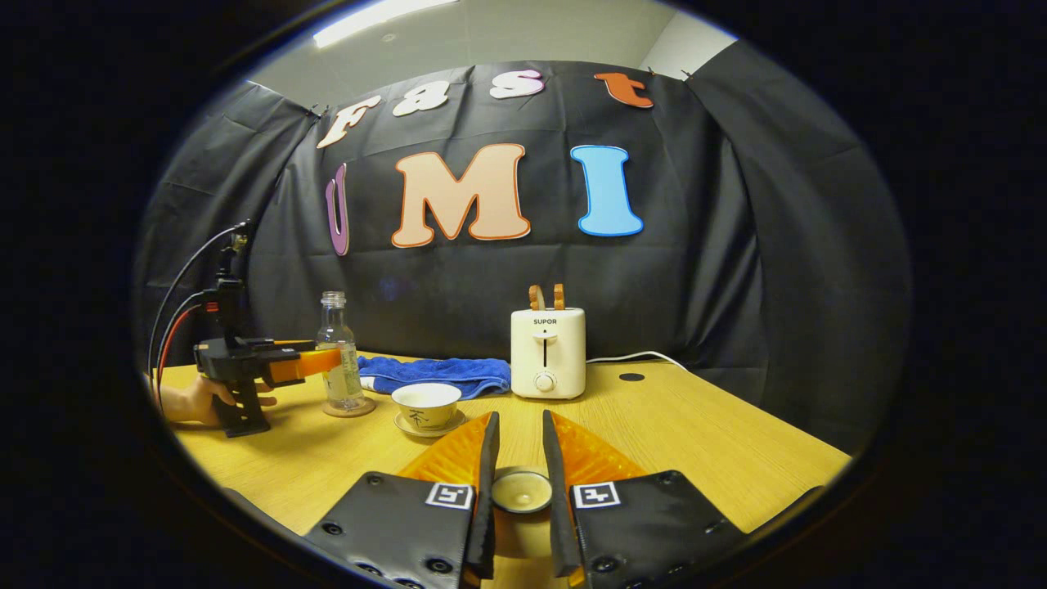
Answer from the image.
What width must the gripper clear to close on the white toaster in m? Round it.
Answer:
0.12m or so.
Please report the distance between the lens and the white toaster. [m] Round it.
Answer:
0.41m or so.
